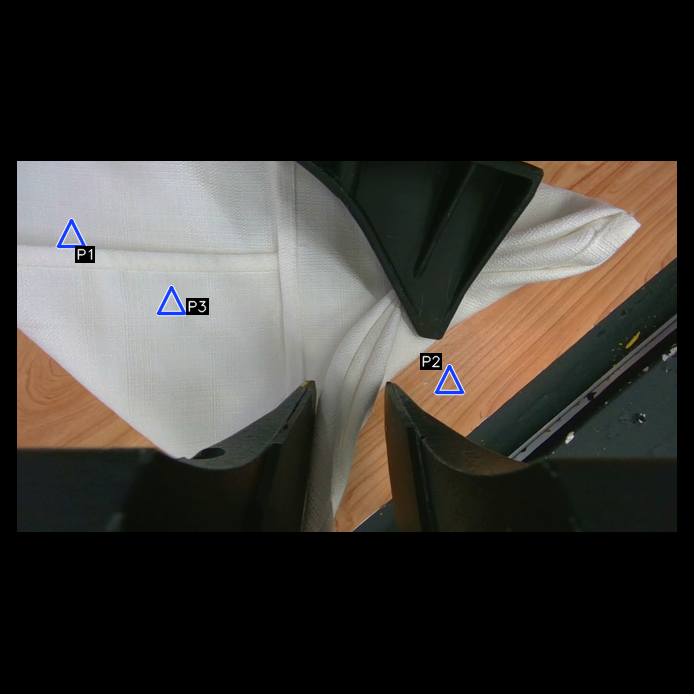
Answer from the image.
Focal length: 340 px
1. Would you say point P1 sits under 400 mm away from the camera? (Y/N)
Y
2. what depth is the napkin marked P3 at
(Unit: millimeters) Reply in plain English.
165 mm.
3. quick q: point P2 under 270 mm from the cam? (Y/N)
Y
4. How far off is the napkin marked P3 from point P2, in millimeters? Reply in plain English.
It's about 149 mm.
